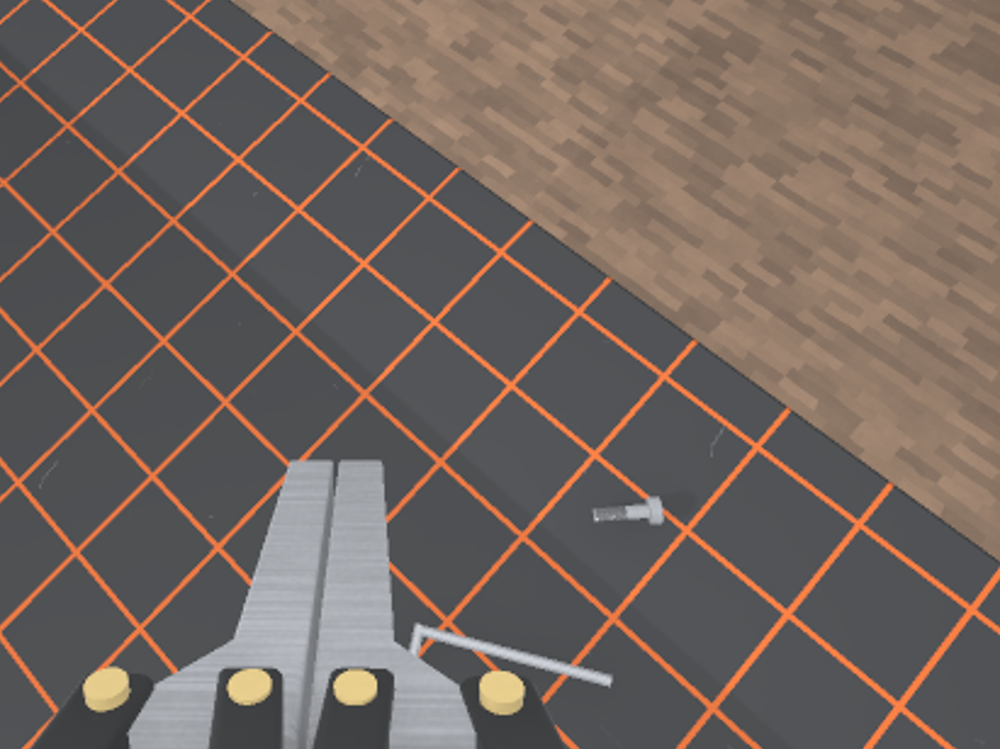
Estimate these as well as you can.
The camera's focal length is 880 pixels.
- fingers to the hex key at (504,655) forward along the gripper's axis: 6.9 in
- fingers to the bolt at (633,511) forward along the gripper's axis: 8.1 in
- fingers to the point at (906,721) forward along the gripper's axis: 5.8 in
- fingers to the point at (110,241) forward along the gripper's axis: 13.4 in
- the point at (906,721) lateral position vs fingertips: 8.3 in right
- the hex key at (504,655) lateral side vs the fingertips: right
